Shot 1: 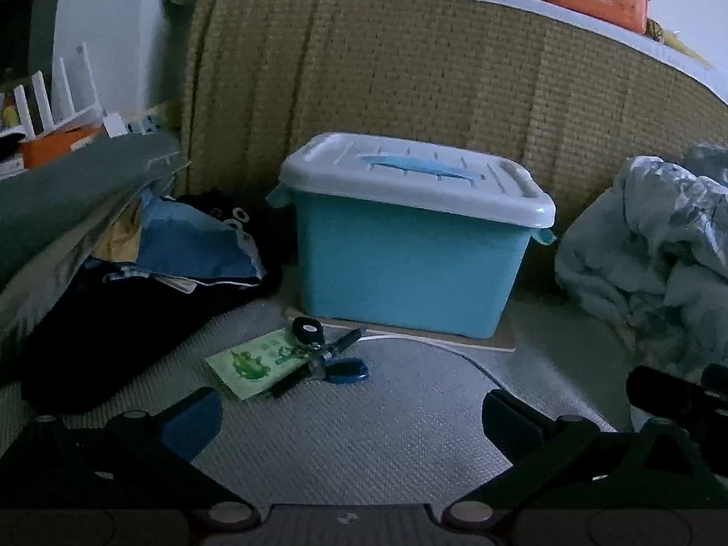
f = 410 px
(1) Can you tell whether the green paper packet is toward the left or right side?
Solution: left
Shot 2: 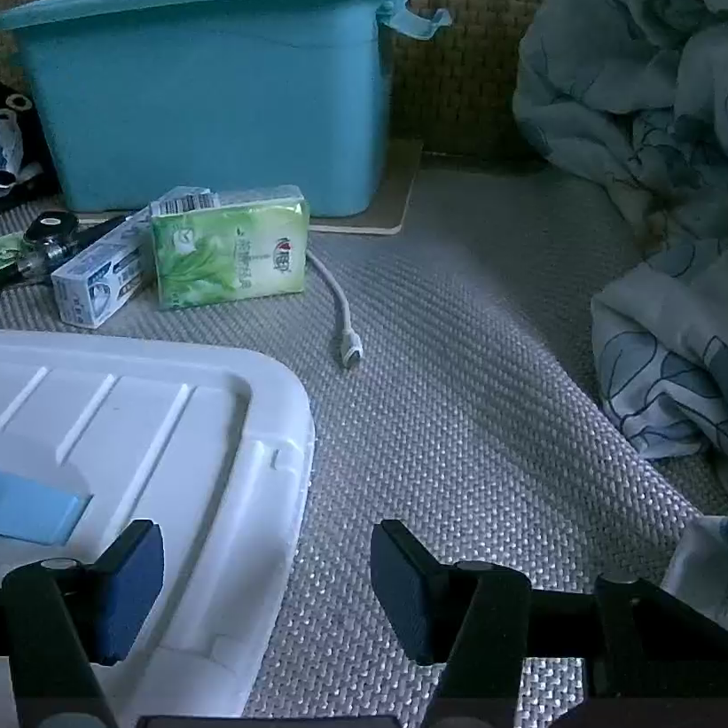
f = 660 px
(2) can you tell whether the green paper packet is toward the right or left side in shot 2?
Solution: left
